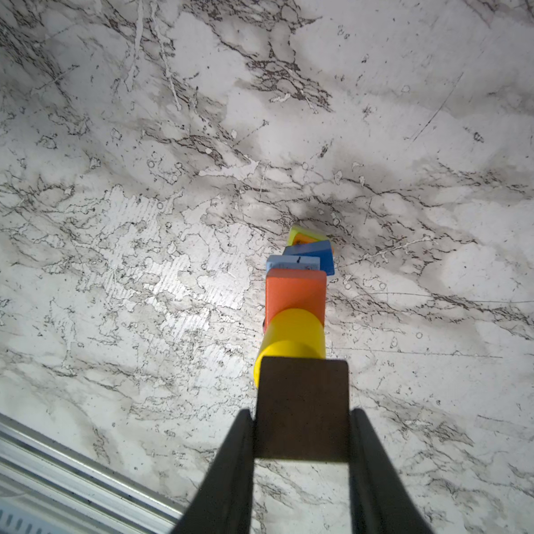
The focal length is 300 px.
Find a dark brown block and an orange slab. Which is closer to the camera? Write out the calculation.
Dark brown block: pixel (302, 395), depth ≈ 9.5 cm
Orange slab: pixel (296, 288), depth ≈ 14.5 cm
Compare the depths: 9.5 < 14.5
Closer to the camera: dark brown block
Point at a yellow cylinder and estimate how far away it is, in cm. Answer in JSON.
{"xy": [293, 338], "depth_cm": 12.2}
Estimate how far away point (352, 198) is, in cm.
23.7
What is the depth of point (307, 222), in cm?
24.2
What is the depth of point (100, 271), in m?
0.259
